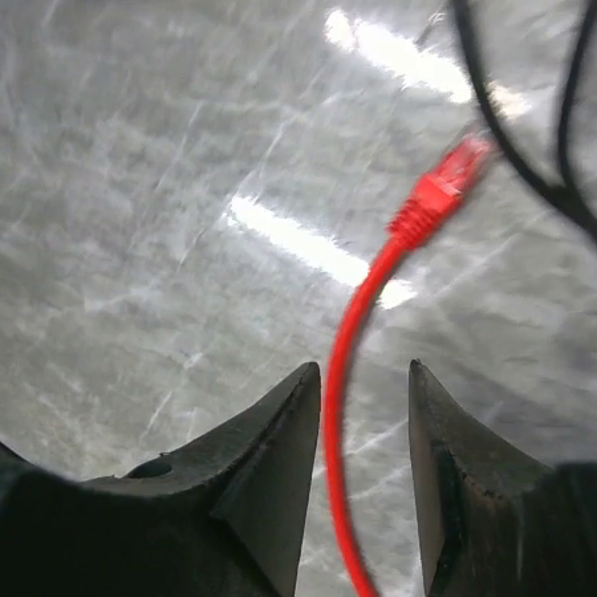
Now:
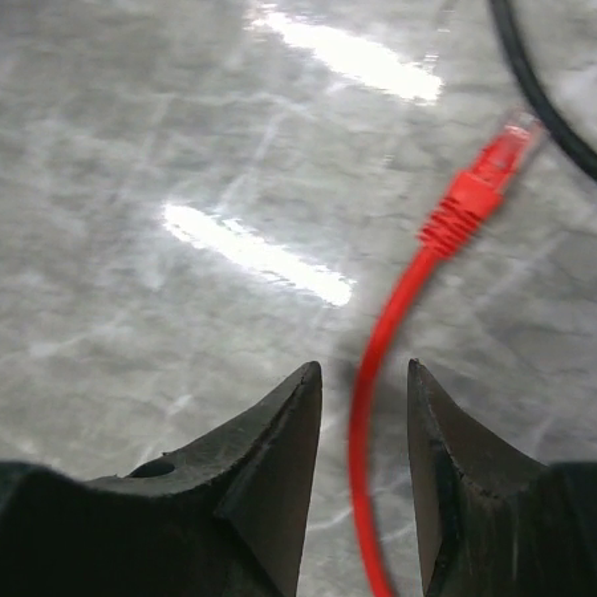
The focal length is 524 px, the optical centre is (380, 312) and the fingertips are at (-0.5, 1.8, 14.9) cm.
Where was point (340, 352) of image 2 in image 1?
[322, 326]
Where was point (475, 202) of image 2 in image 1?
[435, 201]
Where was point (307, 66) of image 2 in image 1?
[311, 82]
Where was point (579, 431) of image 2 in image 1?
[526, 417]
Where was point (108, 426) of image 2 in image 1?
[137, 374]
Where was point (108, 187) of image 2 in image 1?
[152, 176]
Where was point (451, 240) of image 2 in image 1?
[416, 234]
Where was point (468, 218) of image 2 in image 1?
[431, 215]
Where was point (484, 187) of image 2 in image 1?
[444, 189]
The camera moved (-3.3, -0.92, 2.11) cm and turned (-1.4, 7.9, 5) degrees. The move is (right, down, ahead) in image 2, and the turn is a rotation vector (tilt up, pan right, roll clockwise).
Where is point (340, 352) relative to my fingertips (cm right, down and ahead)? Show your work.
Match in image 1: (322, 326)
Lens distortion: small
With the camera's turn undone = (322, 326) rotated by (1.4, -7.9, -5) degrees = (248, 322)
Shift in x = 248 - 340 = -92 px
Pixels from centre = 248 - 380 = -132 px
Depth = (focal length * move right - pixels from centre * move ahead) / shift = (524 * (-3.3) - (-132) * 2.11) / (-92) = (-1729.2 - (-278.52)) / (-92) = -1450.68 / (-92) = 15.8 cm
Right of the camera = (x - centre x) * depth / focal length = (340 - 380) * 15.8 / 524 = -1.2 cm
Down from the camera = (y - centre y) * depth / focal length = (352 - 312) * 15.8 / 524 = 1.2 cm
Offset = (right, down, depth) - fingertips = (-1.2, 1.2, 15.8) - (-0.5, 1.8, 14.9) = (-0.7, -0.6, 0.9) cm
If I closed now, would that point be between the fingertips? maybe
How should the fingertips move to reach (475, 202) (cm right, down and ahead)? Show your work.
Match in image 1: (435, 201)
Lens distortion: small
With the camera's turn undone = (435, 201) rotated by (1.4, -7.9, -5) degrees = (352, 187)
Shift in x = 352 - 475 = -123 px
Pixels from centre = 352 - 380 = -28 px
Depth = (focal length * move right - pixels from centre * move ahead) / shift = (524 * (-3.3) - (-28) * 2.11) / (-123) = (-1729.2 - (-59.08)) / (-123) = -1670.12 / (-123) = 13.6 cm
Right of the camera = (x - centre x) * depth / focal length = (475 - 380) * 13.6 / 524 = 2.5 cm
Down from the camera = (y - centre y) * depth / focal length = (202 - 312) * 13.6 / 524 = -2.9 cm
Offset = (right, down, depth) - fingertips = (2.5, -2.9, 13.6) - (-0.5, 1.8, 14.9) = (3.0, -4.7, -1.3) cm
If I closed now, would that point be between the fingertips? no
